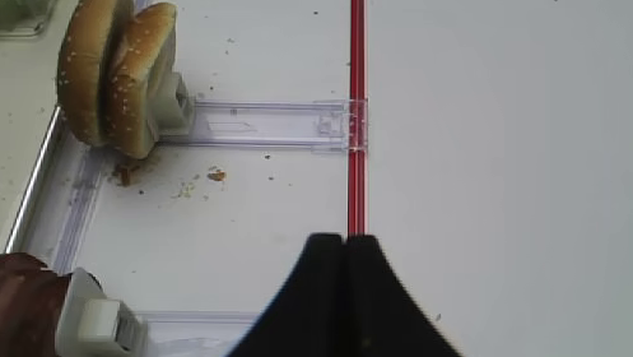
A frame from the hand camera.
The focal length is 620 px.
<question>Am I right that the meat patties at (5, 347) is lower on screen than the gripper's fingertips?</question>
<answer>Yes.</answer>
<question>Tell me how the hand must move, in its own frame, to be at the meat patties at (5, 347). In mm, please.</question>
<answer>134 millimeters to the left; 105 millimeters down; 100 millimeters forward.</answer>
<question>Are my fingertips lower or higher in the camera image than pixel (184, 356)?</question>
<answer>Higher.</answer>
